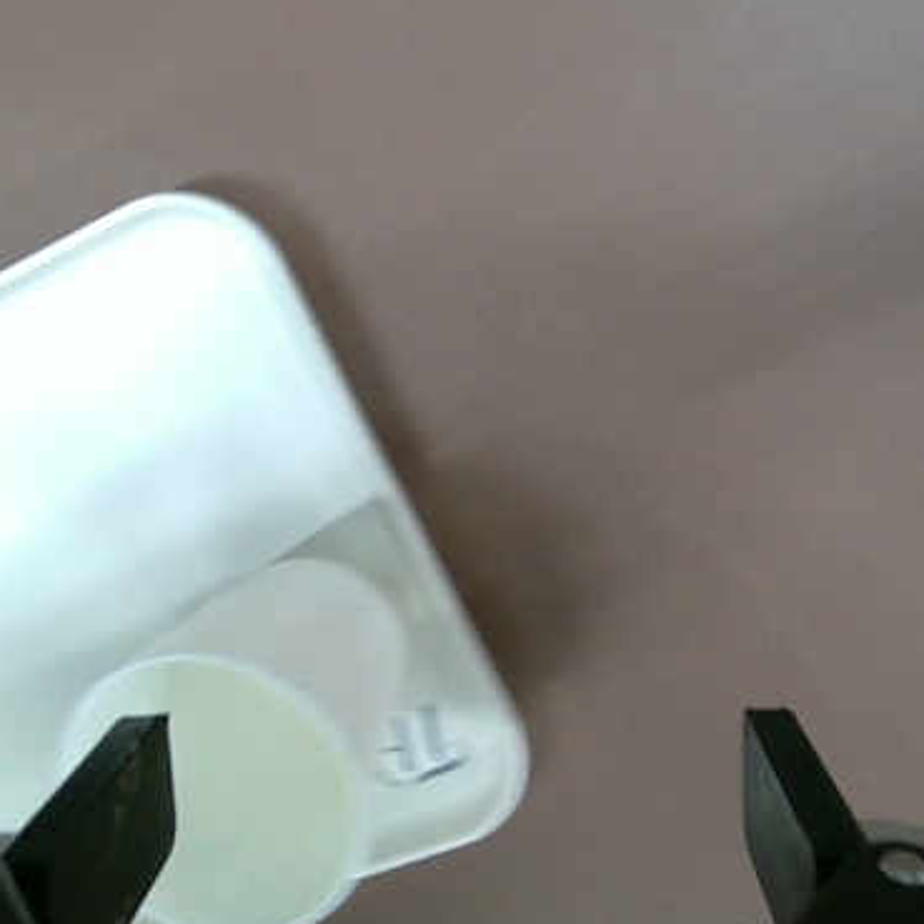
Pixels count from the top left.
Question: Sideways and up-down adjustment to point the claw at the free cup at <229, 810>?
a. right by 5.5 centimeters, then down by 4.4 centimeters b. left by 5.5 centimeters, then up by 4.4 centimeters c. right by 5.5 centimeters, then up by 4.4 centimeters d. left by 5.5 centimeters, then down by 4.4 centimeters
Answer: d.

